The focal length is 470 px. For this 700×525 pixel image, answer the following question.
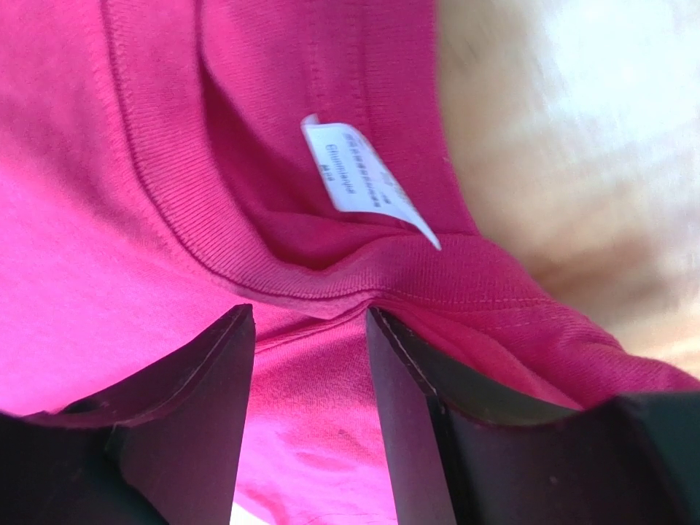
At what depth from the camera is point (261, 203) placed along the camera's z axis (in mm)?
132

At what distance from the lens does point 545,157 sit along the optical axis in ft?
0.376

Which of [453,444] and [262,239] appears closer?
[453,444]

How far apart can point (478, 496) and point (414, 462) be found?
0.124ft

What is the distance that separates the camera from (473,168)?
119mm

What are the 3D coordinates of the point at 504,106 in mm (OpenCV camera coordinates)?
(35, -35, 109)

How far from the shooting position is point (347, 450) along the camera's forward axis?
0.179 m

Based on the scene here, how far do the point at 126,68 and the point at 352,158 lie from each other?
6.1cm

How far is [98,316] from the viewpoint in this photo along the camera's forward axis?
171 millimetres

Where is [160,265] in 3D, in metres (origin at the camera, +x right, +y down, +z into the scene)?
(-0.062, 0.001, 0.148)

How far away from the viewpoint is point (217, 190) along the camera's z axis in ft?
0.419

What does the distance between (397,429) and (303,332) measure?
0.156ft

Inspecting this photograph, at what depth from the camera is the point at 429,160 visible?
11.8 cm

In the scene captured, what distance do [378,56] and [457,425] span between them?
3.15 inches

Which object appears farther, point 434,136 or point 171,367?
point 434,136

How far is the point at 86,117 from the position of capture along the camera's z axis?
121mm

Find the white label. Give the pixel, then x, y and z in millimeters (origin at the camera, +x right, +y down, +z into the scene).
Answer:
(366,181), at (4, -20, 119)

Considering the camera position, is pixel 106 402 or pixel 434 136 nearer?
pixel 106 402
